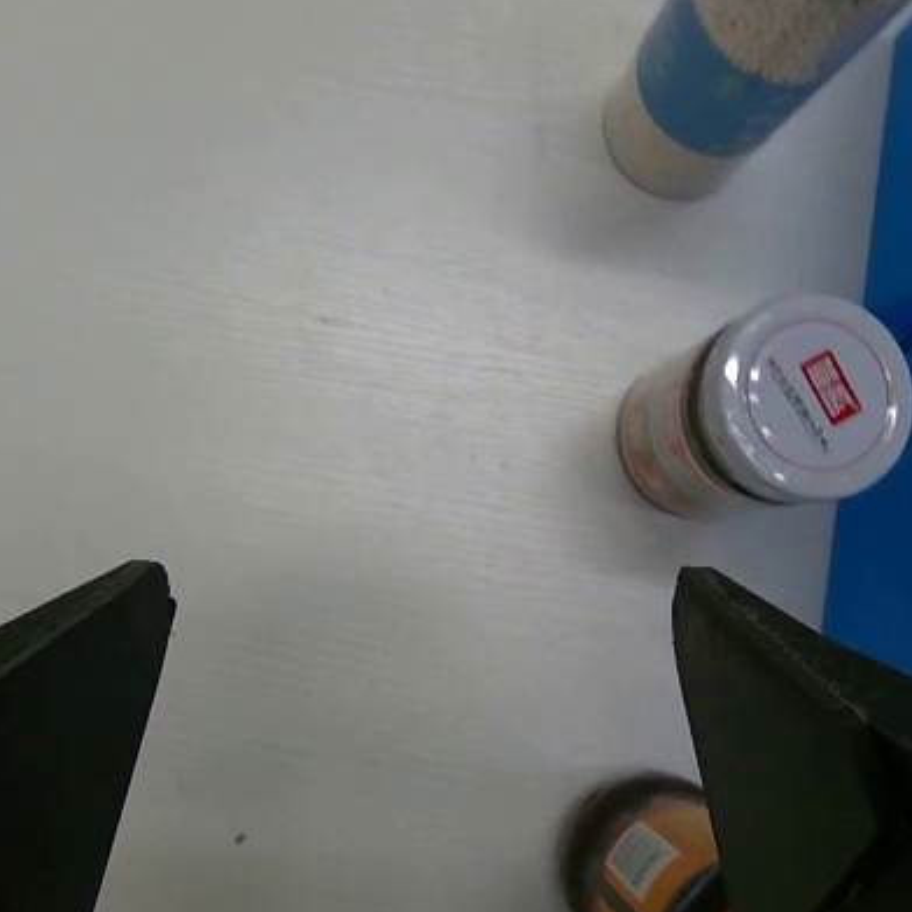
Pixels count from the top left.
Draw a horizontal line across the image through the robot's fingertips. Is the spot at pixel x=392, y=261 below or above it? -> above
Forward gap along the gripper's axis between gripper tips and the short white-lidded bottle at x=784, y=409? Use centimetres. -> 10.1
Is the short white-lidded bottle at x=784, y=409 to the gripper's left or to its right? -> right
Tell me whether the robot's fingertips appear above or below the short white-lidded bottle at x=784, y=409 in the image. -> below
